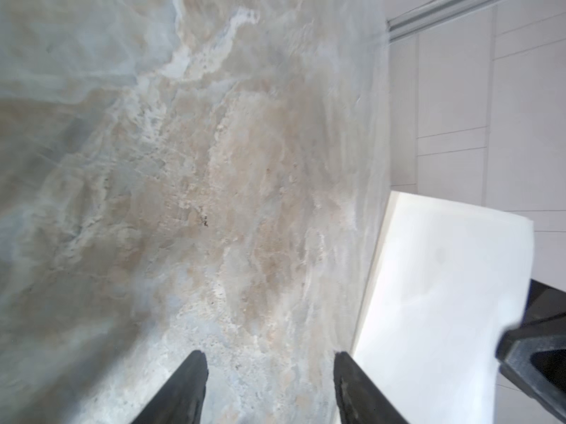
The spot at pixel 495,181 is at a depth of 51.3 cm.
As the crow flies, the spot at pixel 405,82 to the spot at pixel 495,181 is 27.3 cm.
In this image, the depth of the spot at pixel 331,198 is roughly 27.0 cm.
